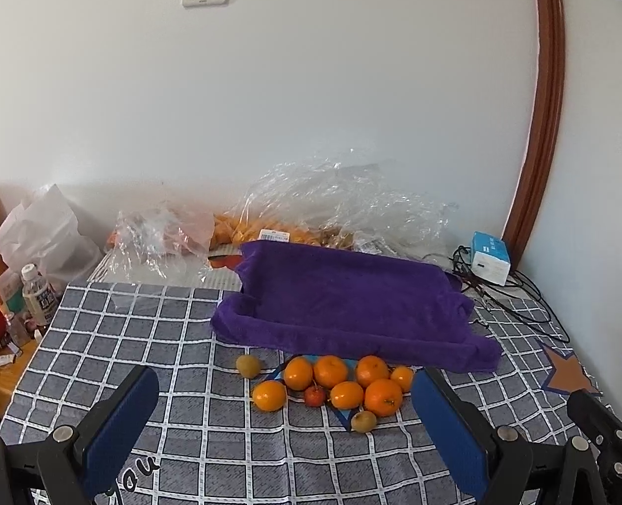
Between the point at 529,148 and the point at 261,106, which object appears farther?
the point at 529,148

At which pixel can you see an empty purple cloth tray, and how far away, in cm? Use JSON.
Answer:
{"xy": [350, 299], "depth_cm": 45.6}

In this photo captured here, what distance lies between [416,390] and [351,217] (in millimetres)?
508

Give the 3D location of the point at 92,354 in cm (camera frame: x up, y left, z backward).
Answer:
(-12.0, 26.6, -28.7)

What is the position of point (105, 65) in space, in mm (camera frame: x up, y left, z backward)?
(404, 406, -434)

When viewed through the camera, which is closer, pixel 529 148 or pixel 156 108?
pixel 156 108

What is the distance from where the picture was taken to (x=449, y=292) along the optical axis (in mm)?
457

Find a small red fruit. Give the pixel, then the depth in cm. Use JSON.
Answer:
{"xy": [314, 396], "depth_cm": 28.8}

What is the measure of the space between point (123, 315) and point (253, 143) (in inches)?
15.63

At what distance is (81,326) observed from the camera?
31.9 centimetres

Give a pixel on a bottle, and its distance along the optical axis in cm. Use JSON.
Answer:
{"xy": [38, 292], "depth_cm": 36.6}

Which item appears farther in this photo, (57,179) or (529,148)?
(529,148)

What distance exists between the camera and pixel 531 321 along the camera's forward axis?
0.471 metres

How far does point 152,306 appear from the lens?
376 mm

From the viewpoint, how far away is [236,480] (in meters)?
0.202

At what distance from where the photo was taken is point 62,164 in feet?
1.677

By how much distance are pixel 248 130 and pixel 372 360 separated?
1.539 feet

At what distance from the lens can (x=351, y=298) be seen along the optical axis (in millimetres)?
459

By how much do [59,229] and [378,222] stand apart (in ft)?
2.105

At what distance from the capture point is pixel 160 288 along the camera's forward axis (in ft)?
1.327
